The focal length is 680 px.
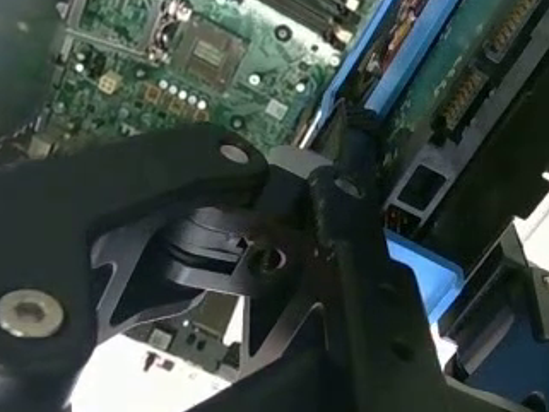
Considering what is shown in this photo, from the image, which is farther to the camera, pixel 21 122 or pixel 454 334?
pixel 21 122

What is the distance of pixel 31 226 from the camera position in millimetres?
81

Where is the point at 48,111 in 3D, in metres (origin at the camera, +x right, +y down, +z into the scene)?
(-0.161, -0.068, 0.519)

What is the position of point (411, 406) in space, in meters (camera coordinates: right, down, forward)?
(0.015, 0.022, 0.072)

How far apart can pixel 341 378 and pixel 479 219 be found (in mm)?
60

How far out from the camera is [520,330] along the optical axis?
0.11 meters

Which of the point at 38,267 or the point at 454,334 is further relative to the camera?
the point at 454,334

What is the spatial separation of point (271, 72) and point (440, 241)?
35.8 centimetres

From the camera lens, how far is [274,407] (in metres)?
0.07

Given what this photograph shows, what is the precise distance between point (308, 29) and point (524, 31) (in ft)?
1.15

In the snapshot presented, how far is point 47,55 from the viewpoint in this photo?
0.48 meters

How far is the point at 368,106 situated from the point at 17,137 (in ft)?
1.26

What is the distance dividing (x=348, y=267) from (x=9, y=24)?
363mm

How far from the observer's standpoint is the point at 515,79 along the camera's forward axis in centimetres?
11.3

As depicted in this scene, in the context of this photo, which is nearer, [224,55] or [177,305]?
[177,305]

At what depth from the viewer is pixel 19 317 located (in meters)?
0.07

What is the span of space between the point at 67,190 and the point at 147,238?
0.01m

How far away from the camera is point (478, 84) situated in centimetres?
11.7

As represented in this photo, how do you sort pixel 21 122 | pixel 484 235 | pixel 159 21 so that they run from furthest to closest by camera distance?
pixel 21 122
pixel 159 21
pixel 484 235

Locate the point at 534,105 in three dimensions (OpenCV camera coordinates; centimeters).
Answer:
(4.5, -1.8, 11.4)

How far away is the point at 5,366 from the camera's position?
6.5 centimetres

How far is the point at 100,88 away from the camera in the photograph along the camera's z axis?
19.71 inches

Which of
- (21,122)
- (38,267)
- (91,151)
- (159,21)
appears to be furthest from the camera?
(21,122)
